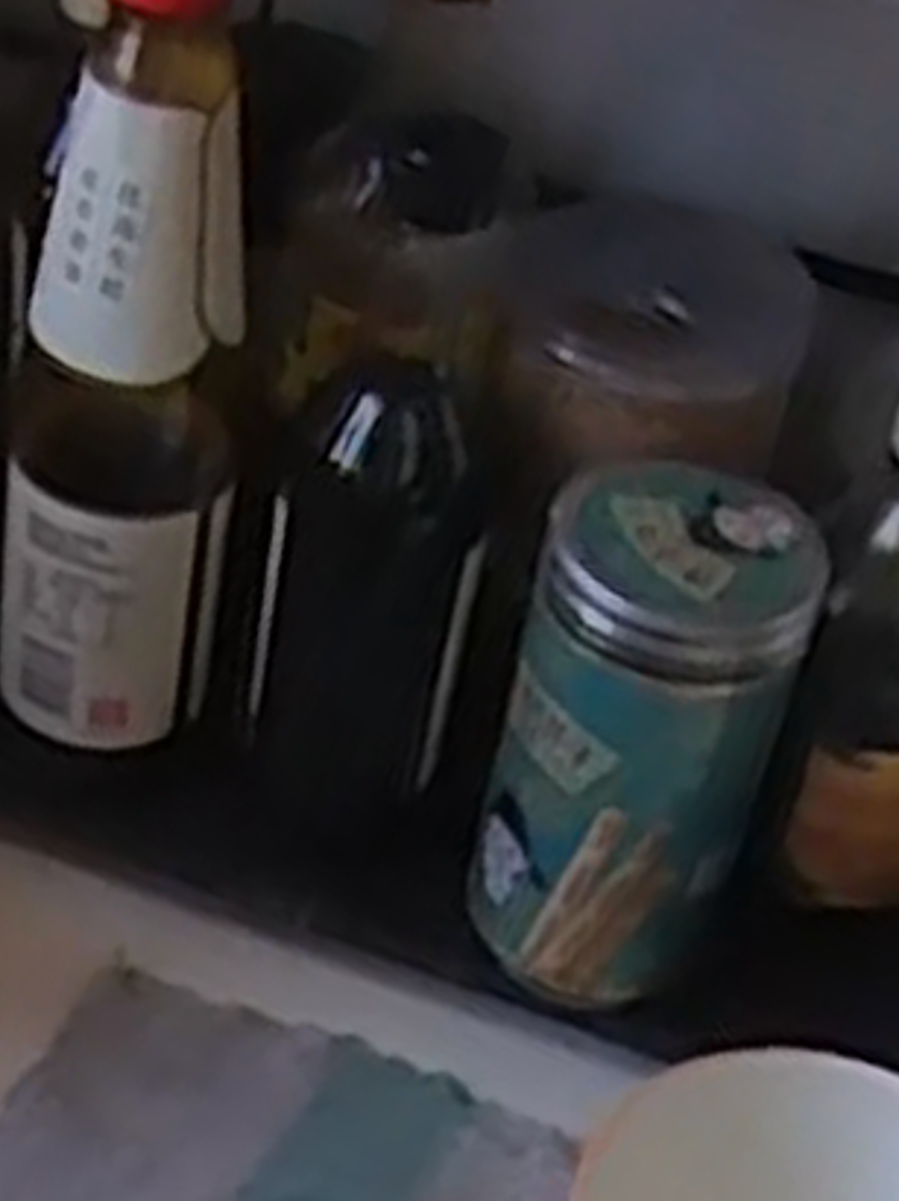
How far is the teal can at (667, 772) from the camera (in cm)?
63.5
